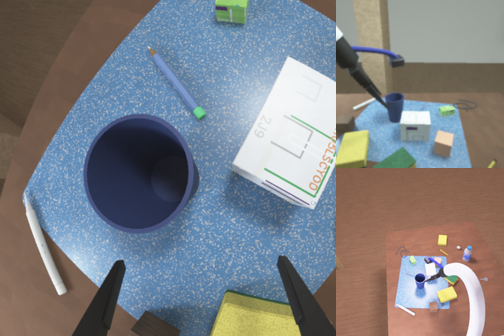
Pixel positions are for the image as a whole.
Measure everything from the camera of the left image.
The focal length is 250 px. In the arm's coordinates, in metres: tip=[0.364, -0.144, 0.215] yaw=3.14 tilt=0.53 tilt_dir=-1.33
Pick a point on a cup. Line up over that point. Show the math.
Cup: at (139, 173)
Spot straight below the gripper: (217, 228)
Error right in the image ≈ -0.069 m
Error up in the image ≈ 0.056 m
Image right, in the arm's axes = (cos(yaw), sin(yaw)) = (cos(3.14), sin(3.14)) = (-1.000, 0.002)
Image up, in the arm's axes = (-sin(yaw), cos(yaw)) = (-0.002, -1.000)
Move = error right · image right + error up · image up = -0.069 · (-1.000, 0.002) + 0.056 · (-0.002, -1.000) = (0.069, -0.056) m
Target = tip + move = (0.364, -0.144) + (0.069, -0.056) = (0.433, -0.200) m
Distance to move = √(0.069² + (-0.056)²) = 0.089 m
Lined up already (within 0.02 m)? 0.089 ≥ 0.02, so no
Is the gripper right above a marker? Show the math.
Marker: at (44, 248)
Spot straight below the gripper: (217, 228)
Error right in the image ≈ -0.217 m
Error up in the image ≈ -0.033 m
Image right, in the arm's axes = (cos(yaw), sin(yaw)) = (cos(3.14), sin(3.14)) = (-1.000, 0.002)
Image up, in the arm's axes = (-sin(yaw), cos(yaw)) = (-0.002, -1.000)
Move = error right · image right + error up · image up = -0.217 · (-1.000, 0.002) + (-0.033) · (-0.002, -1.000) = (0.217, 0.033) m
Target = tip + move = (0.364, -0.144) + (0.217, 0.033) = (0.581, -0.111) m
Distance to move = √(0.217² + 0.033²) = 0.219 m
Lined up (within 0.02 m)? 0.219 ≥ 0.02, so no
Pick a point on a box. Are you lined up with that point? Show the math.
Box: at (298, 134)
Spot straight below the gripper: (217, 228)
Error right in the image ≈ 0.067 m
Error up in the image ≈ 0.077 m
Image right, in the arm's axes = (cos(yaw), sin(yaw)) = (cos(3.14), sin(3.14)) = (-1.000, 0.002)
Image up, in the arm's axes = (-sin(yaw), cos(yaw)) = (-0.002, -1.000)
Move = error right · image right + error up · image up = 0.067 · (-1.000, 0.002) + 0.077 · (-0.002, -1.000) = (-0.067, -0.077) m
Target = tip + move = (0.364, -0.144) + (-0.067, -0.077) = (0.297, -0.221) m
Distance to move = √((-0.067)² + (-0.077)²) = 0.102 m
Lined up (within 0.02 m)? 0.102 ≥ 0.02, so no
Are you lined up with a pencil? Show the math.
Pencil: at (178, 85)
Spot straight below the gripper: (217, 228)
Error right in the image ≈ -0.035 m
Error up in the image ≈ 0.151 m
Image right, in the arm's axes = (cos(yaw), sin(yaw)) = (cos(3.14), sin(3.14)) = (-1.000, 0.002)
Image up, in the arm's axes = (-sin(yaw), cos(yaw)) = (-0.002, -1.000)
Move = error right · image right + error up · image up = -0.035 · (-1.000, 0.002) + 0.151 · (-0.002, -1.000) = (0.035, -0.151) m
Target = tip + move = (0.364, -0.144) + (0.035, -0.151) = (0.399, -0.295) m
Distance to move = √(0.035² + (-0.151)²) = 0.155 m
Lined up (within 0.02 m)? 0.155 ≥ 0.02, so no
